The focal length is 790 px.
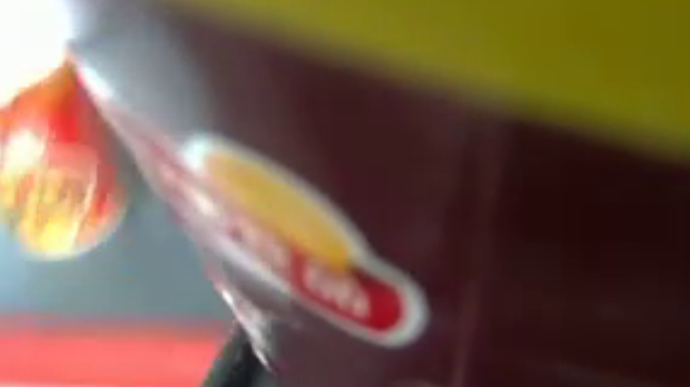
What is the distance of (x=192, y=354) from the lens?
407mm

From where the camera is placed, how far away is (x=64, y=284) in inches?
17.44

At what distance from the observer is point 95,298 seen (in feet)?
1.415

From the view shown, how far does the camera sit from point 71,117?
1.400ft

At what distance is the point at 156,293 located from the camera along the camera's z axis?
0.426 m

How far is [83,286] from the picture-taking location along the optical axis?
0.439 meters

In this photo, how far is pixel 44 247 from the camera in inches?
18.33

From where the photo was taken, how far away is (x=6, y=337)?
434mm

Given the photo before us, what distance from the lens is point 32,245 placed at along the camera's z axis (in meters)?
0.469
